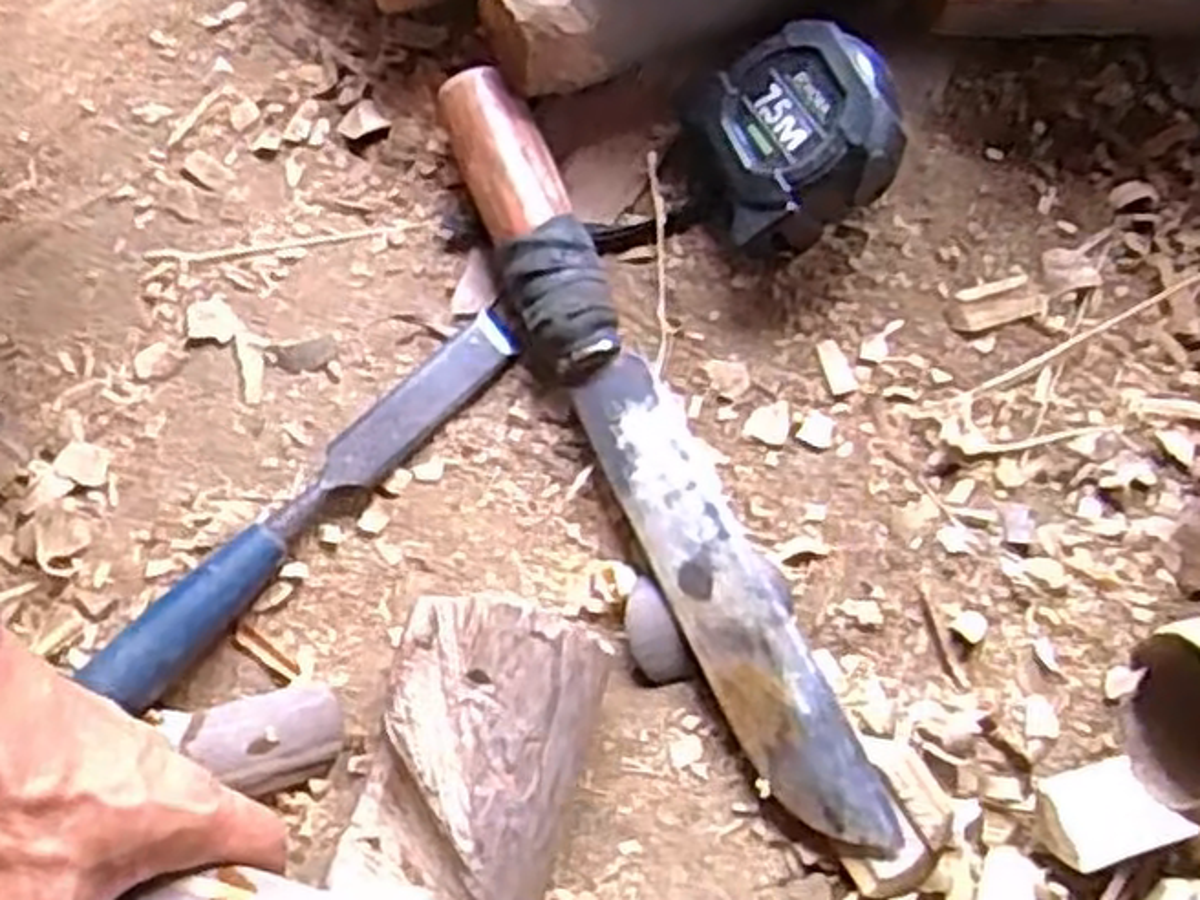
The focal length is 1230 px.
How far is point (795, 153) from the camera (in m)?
0.496
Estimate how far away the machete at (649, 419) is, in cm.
48.1
